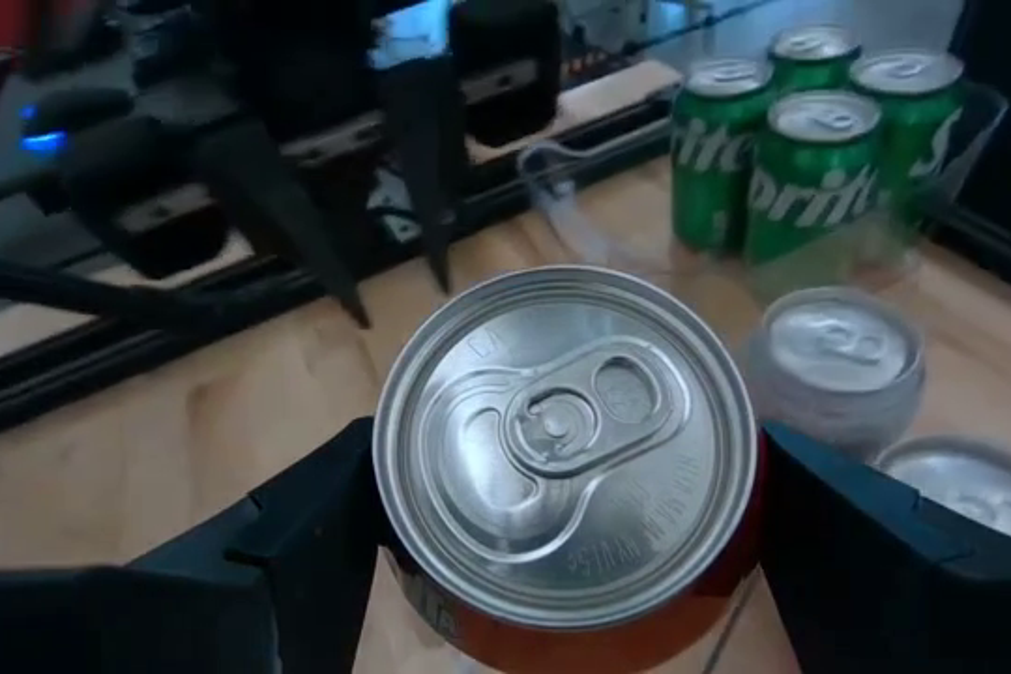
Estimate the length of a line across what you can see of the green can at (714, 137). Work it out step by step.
True size: about 13.0 cm
Edges: (691, 248), (732, 58)
Apparent size = sqrt((732 - 691)^2 + (248 - 58)^2) = 194 px
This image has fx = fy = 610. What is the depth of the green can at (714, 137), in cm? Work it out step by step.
Distance from the camera = focal length * true size / apparent size = 610 * 13.0 / 194 = 40.9 cm
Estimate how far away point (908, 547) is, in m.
0.062
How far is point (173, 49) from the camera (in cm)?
21.7
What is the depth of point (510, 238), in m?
0.530
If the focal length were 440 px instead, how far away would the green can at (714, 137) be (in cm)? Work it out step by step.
Distance from the camera = focal length * true size / apparent size = 440 * 13.0 / 194 = 29.5 cm
